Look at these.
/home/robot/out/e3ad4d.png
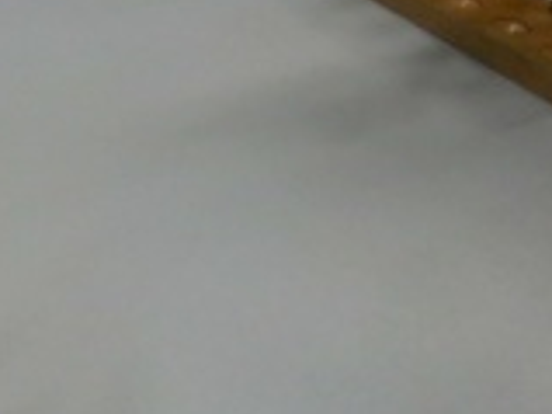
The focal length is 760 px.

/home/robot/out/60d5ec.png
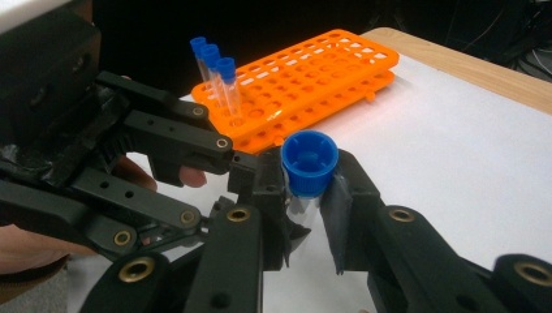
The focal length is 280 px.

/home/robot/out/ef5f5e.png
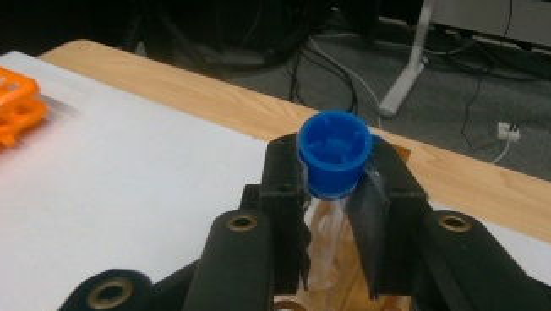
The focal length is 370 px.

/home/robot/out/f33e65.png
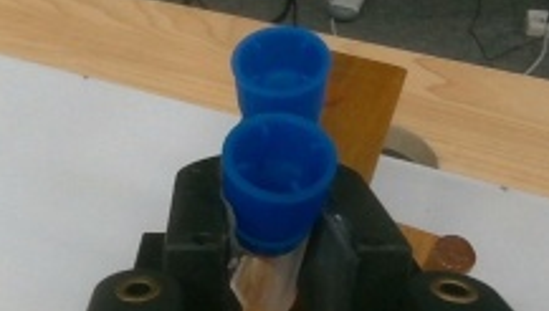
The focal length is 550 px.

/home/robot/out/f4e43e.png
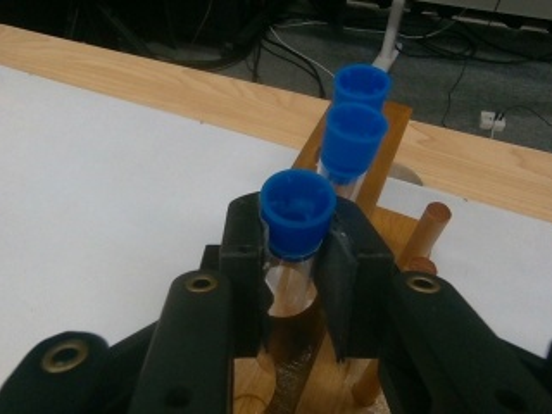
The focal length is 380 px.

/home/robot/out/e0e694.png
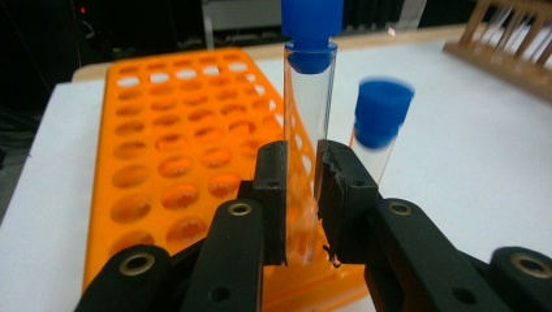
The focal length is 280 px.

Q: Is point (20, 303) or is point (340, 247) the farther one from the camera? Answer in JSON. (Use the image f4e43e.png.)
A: {"answer": "point (20, 303)"}
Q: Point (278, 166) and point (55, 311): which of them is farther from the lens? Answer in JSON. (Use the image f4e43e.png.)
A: {"answer": "point (278, 166)"}
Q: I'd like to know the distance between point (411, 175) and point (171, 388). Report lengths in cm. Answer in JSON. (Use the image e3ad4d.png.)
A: {"answer_cm": 13.7}
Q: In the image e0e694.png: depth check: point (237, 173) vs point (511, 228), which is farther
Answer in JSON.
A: {"answer": "point (511, 228)"}
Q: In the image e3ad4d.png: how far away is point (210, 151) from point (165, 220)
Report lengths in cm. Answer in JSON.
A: {"answer_cm": 4.5}
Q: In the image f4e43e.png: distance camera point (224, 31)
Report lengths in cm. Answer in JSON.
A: {"answer_cm": 142.6}
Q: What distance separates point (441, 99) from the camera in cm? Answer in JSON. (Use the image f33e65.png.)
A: {"answer_cm": 29.7}
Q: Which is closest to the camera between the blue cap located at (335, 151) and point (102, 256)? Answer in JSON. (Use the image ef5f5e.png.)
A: {"answer": "blue cap located at (335, 151)"}
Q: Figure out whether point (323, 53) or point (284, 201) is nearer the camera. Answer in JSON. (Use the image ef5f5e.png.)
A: {"answer": "point (284, 201)"}
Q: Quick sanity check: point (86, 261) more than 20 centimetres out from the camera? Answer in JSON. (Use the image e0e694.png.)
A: {"answer": false}
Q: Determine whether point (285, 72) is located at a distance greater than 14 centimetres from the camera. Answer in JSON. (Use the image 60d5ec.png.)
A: {"answer": true}
